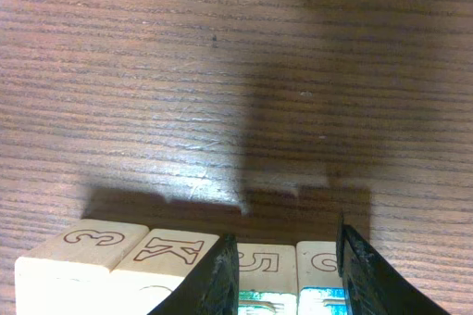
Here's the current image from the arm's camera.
Q1. The blue-edged cube at <317, 270> right of the gripper?
A: No B: Yes
A1. B

Q2. Estimate the vertical offset, in the end effector's frame, from the end-effector axis to the green-edged cube at <267, 273>. Roughly is fine.
A2. down by 11mm

Q3. How far laterally do the gripper fingers have to travel to be aligned with the green-edged cube at <267, 273>? Roughly is fine.
A3. left by 4mm

Q4. What is the up/down distance the TCP must travel in the tool frame to align with the blue-edged cube at <317, 270>? Roughly is fine.
A4. down by 10mm

